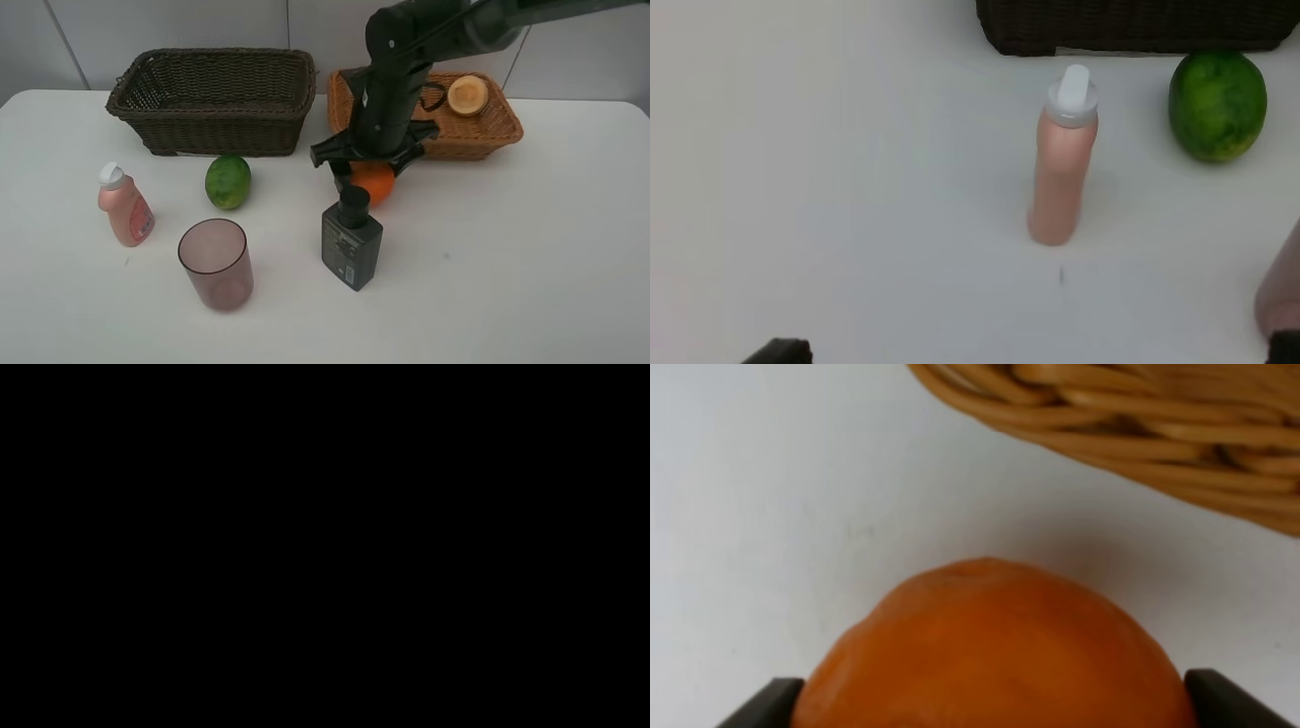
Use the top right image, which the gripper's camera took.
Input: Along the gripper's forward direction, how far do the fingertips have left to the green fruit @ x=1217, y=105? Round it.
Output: Along the gripper's pointing direction, the green fruit @ x=1217, y=105 lies ahead of the fingertips by 32 cm.
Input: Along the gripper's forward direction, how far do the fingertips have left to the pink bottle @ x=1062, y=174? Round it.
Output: Along the gripper's pointing direction, the pink bottle @ x=1062, y=174 lies ahead of the fingertips by 25 cm.
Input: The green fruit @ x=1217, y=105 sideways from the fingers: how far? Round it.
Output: The side-to-side move that centers the gripper on the green fruit @ x=1217, y=105 is 12 cm right.
